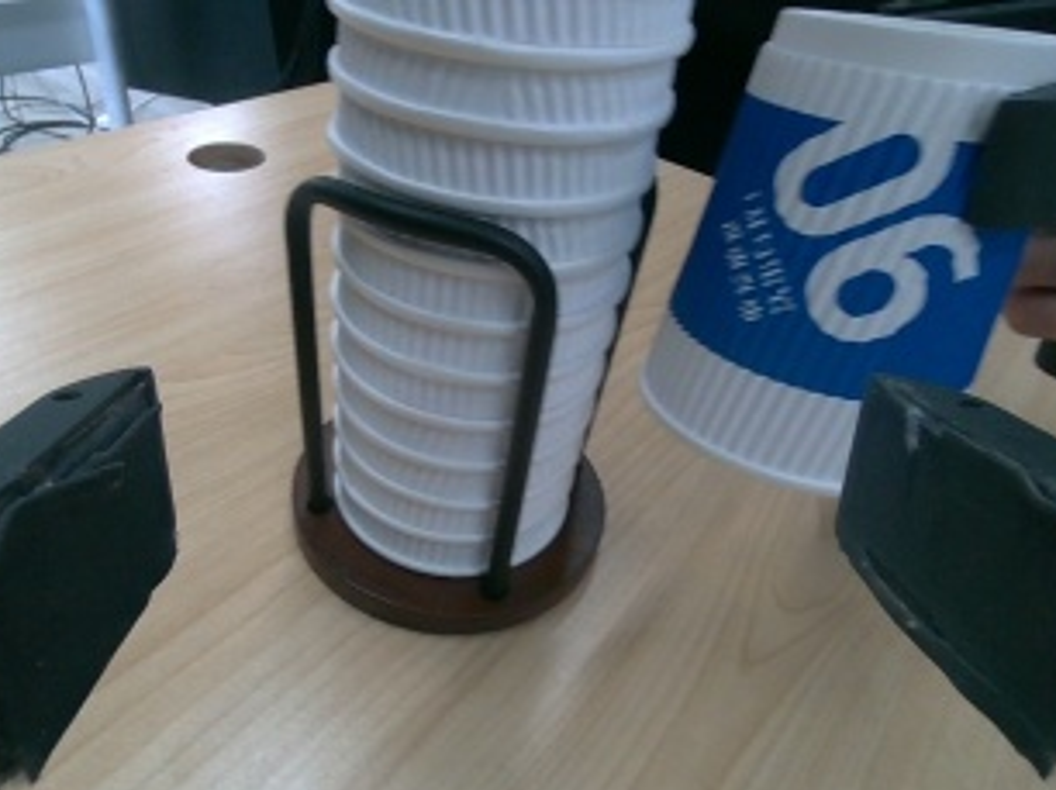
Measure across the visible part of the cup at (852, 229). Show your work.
Actual span: about 6.2 cm
Opposite edges: (715, 178), (1009, 288)
Span in pixels = sqrt((1009 - 715)^2 + (288 - 178)^2) = 314 px
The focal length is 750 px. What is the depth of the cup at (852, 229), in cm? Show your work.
Distance = focal length * actual span / span in pixels = 750 * 6.2 / 314 = 14.8 cm
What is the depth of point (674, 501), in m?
0.28
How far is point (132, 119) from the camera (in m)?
1.95
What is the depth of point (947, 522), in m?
0.08
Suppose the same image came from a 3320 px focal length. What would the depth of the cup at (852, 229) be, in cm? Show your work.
Distance = focal length * actual span / span in pixels = 3320 * 6.2 / 314 = 65.6 cm
